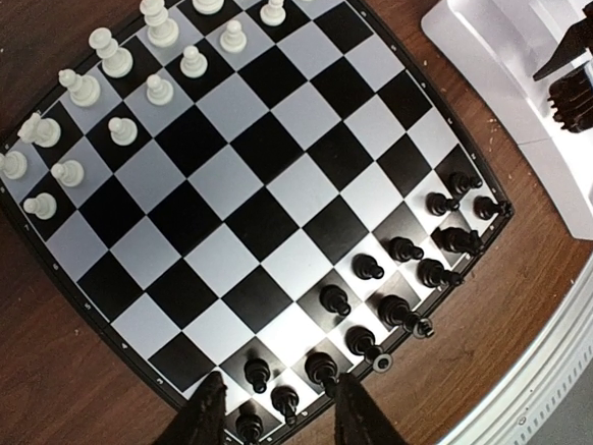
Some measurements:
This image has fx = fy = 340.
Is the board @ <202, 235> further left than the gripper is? Yes
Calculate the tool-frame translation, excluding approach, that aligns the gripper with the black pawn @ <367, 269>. 5.0 centimetres right / 2.6 centimetres down
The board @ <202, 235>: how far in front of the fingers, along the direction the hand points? 10.6 centimetres
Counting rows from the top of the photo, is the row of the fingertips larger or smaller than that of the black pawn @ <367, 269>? Larger
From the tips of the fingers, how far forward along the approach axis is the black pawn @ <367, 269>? 10.2 centimetres
